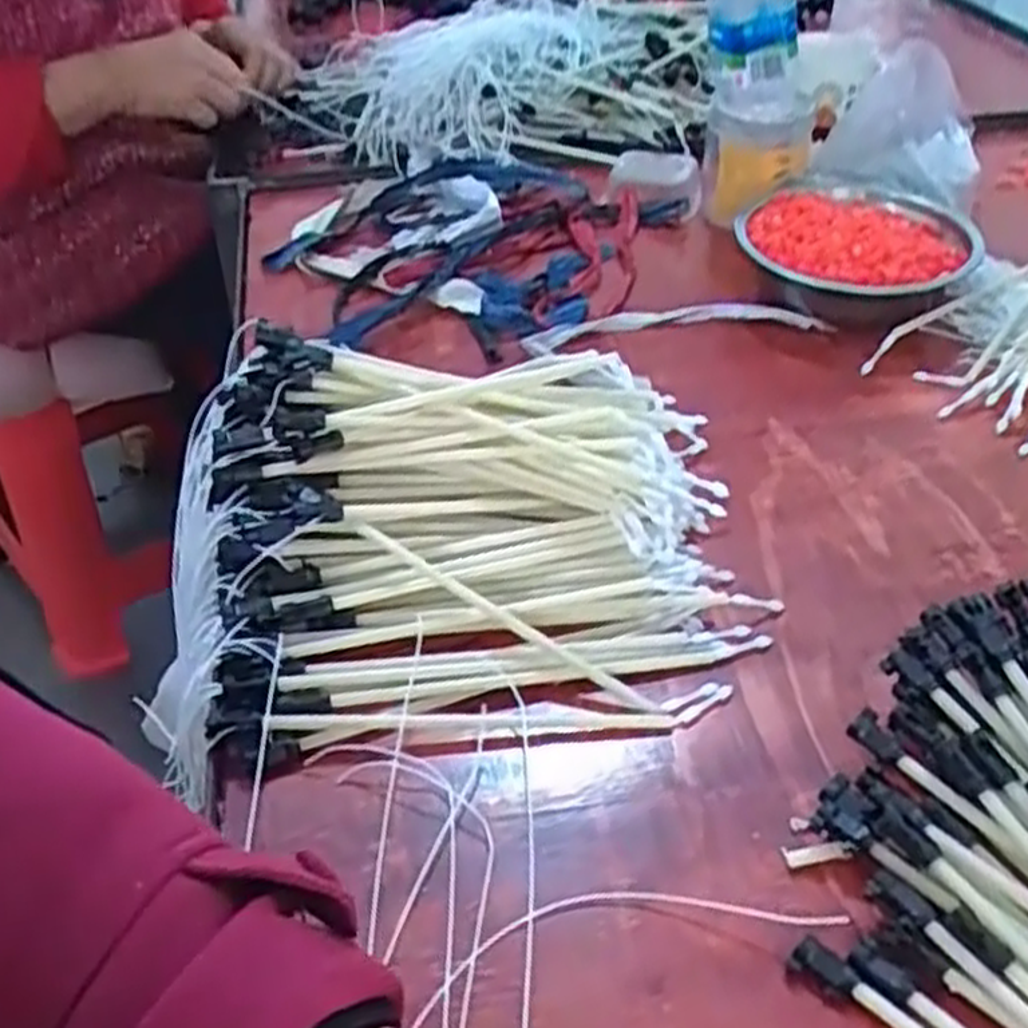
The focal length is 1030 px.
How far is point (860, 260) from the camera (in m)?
0.711
